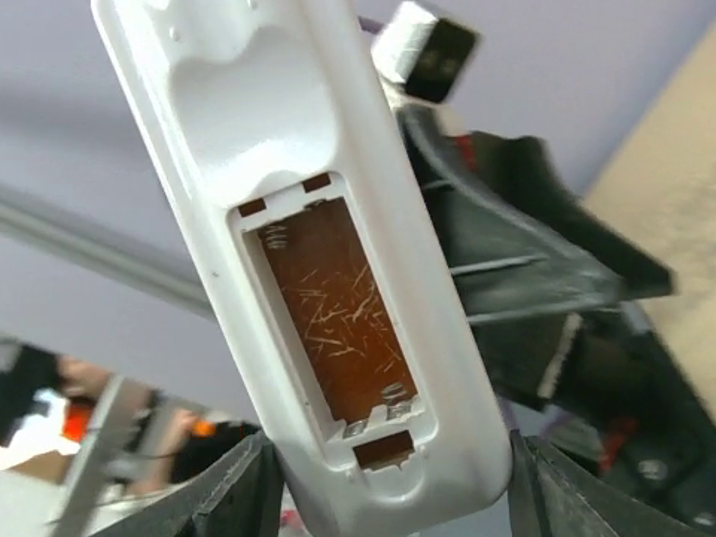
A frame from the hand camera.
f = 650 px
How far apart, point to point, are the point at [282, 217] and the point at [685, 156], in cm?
51.3
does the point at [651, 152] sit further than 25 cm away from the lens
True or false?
True
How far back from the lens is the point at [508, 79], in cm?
66.8
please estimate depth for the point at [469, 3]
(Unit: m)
0.633
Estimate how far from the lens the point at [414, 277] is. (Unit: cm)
13.0
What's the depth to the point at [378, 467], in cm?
13.3
